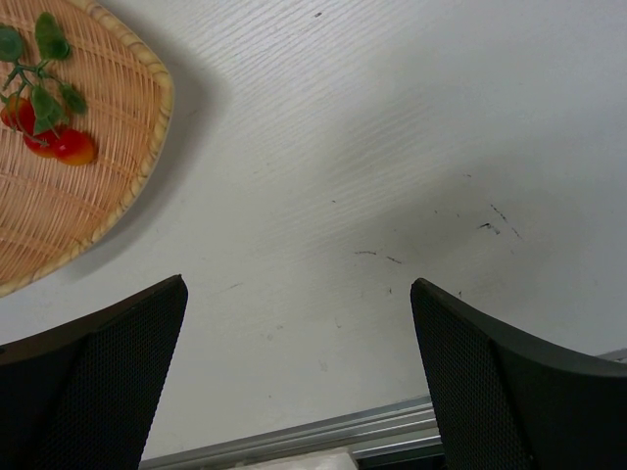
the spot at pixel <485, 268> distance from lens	27.0 centimeters
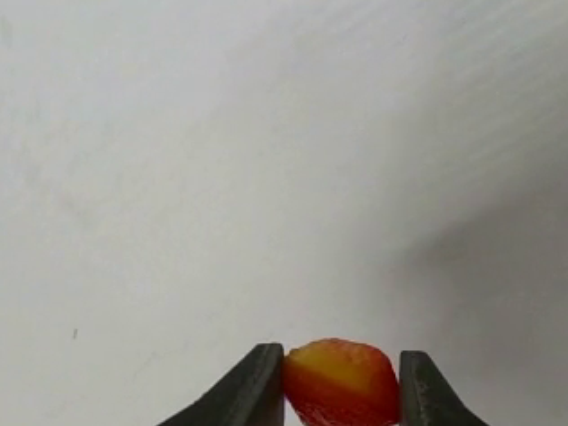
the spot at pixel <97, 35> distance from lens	22.1 centimeters
